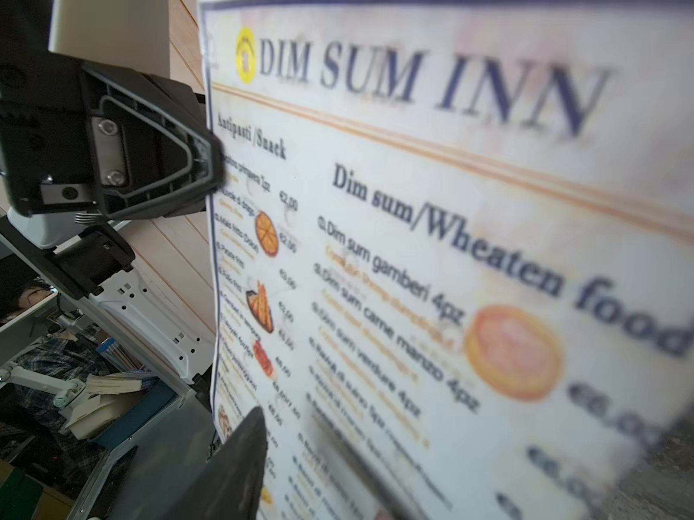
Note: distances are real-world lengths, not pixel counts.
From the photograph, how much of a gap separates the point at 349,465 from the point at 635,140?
4.20 inches

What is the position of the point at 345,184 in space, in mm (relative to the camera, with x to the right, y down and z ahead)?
(0, -16, 66)

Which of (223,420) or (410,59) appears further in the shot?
(223,420)

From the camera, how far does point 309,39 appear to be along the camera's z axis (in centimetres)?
6.4

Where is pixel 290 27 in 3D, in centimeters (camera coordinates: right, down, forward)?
(-1.3, -5.0, 6.7)

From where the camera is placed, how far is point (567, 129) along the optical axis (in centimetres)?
3.9

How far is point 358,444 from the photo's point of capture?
0.303ft

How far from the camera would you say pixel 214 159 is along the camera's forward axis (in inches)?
4.27

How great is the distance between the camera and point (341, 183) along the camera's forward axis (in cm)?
6.7

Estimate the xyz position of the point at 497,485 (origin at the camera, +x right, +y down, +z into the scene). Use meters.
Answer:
(0.032, 0.045, 0.061)

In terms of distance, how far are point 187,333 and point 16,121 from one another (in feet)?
1.305

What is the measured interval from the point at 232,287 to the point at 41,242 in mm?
398

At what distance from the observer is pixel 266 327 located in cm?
12.1

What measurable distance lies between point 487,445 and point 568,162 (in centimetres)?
5.5

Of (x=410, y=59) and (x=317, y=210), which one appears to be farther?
(x=317, y=210)

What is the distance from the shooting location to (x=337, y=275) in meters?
0.077

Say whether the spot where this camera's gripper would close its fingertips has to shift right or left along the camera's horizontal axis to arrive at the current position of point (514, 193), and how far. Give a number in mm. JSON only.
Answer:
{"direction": "right", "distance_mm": 22}

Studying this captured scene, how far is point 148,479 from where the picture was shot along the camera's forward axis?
64.0cm

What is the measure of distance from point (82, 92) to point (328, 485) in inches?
7.20

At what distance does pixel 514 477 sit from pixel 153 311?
0.510m

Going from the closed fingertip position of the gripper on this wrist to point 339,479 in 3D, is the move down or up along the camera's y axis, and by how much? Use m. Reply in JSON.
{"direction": "down", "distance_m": 0.023}

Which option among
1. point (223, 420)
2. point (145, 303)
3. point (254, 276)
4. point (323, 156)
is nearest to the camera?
point (323, 156)

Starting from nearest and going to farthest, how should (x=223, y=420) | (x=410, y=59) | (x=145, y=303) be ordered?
1. (x=410, y=59)
2. (x=223, y=420)
3. (x=145, y=303)

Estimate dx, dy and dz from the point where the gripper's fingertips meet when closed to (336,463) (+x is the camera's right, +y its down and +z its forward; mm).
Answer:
(-8, 17, 8)

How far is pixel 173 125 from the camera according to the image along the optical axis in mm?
119

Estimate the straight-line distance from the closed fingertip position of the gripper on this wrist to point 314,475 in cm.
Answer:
3.8

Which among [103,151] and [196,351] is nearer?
[103,151]
